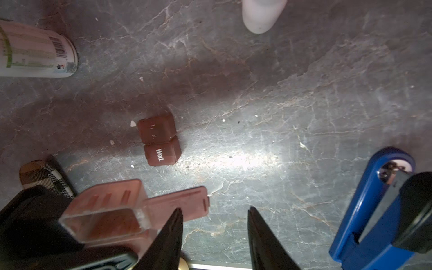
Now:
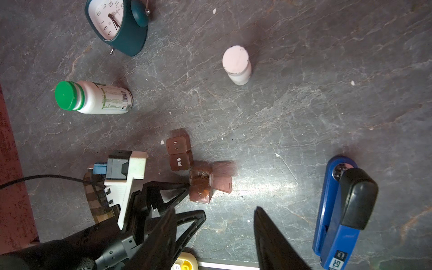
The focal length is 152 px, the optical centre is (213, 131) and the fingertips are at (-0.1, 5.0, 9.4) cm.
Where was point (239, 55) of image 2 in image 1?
out of view
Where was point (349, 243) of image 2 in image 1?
[393, 264]
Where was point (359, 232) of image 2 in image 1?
[413, 254]
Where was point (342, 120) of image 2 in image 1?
[408, 98]
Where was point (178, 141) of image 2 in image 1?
[157, 125]
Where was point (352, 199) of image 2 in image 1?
[425, 222]
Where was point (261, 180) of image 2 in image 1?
[275, 177]
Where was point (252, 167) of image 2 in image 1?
[265, 161]
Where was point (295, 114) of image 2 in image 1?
[339, 86]
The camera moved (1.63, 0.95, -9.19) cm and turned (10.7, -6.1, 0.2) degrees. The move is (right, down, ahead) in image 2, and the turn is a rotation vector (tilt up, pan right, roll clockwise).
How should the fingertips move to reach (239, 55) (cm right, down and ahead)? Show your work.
In image 1: out of view, so can't triangulate
Depth ≈ 18.2 cm
Right of the camera ≈ 3.1 cm
Down from the camera ≈ -8.5 cm
Offset = (right, down, depth) − fingertips = (3.1, -8.5, 18.2) − (-0.1, 5.0, 9.4) = (3.2, -13.5, 8.8) cm
Would closing now pinch that exact spot? no
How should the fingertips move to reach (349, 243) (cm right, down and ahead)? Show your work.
In image 1: (393, 264)
Lens distortion: small
Without the rotation = (393, 264) rotated by (-10.7, 6.1, -0.2) degrees = (495, 358)
Parallax in x = 495 − 349 = 146 px
Pixels from centre = 495 − 213 = 282 px
Depth = (focal length × move right − pixels from centre × move ahead) ÷ parallax = (152 × 1.63 − 282 × (-9.19)) ÷ 146 = (247.76 − (-2591.58)) ÷ 146 = 2839.34 ÷ 146 = 19.4 cm
Right of the camera ≈ 17.3 cm
Down from the camera ≈ 13.5 cm
Offset = (right, down, depth) − fingertips = (17.3, 13.5, 19.4) − (-0.1, 5.0, 9.4) = (17.4, 8.5, 10.0) cm
Would closing now pinch that exact spot? no
